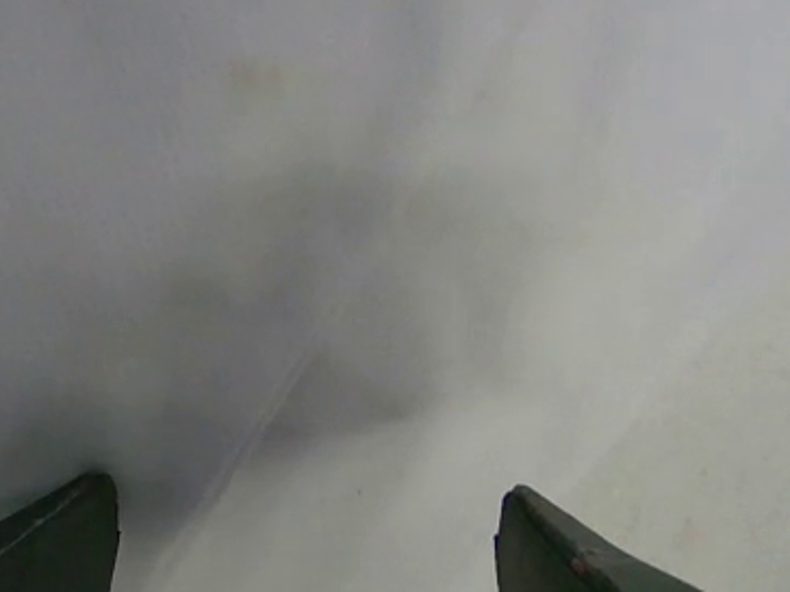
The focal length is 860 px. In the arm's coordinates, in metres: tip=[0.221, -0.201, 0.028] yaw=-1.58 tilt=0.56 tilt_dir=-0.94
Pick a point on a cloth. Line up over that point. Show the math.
Cloth: at (294, 588)
Going straight down, the gripper lands at: (265, 450)
Error right in the image ≈ 0.005 m
Error up in the image ≈ -0.039 m
Image right, in the arm's axes = (cos(yaw), sin(yaw)) = (cos(-1.58), sin(-1.58)) = (-0.009, -1.000)
Image up, in the arm's axes = (-sin(yaw), cos(yaw)) = (1.000, -0.009)
Move = error right × image right + error up × image up = 0.005 × (-0.009, -1.000) + (-0.039) × (1.000, -0.009) = (-0.039, -0.005) m
New position = tip + move = (0.221, -0.201) + (-0.039, -0.005) = (0.182, -0.206) m
Length of the move = √((-0.039)² + (-0.005)²) = 0.039 m
Already lined up (within 0.02 m)? 0.039 ≥ 0.02, so no
